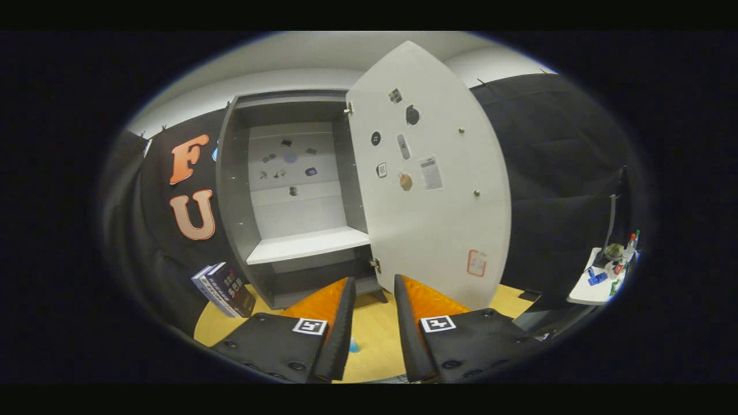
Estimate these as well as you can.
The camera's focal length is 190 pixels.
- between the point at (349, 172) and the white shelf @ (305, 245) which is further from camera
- the point at (349, 172)
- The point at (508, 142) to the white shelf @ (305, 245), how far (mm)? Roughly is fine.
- 1164 millimetres
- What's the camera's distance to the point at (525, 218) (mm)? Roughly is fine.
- 797 millimetres
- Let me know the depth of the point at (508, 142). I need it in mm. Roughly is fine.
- 793 millimetres
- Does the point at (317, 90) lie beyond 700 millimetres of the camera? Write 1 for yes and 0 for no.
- 0
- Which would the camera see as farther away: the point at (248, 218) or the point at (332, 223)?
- the point at (332, 223)
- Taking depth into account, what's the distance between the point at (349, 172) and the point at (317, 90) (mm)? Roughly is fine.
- 359 millimetres
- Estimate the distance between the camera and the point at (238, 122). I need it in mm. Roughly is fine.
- 427 millimetres
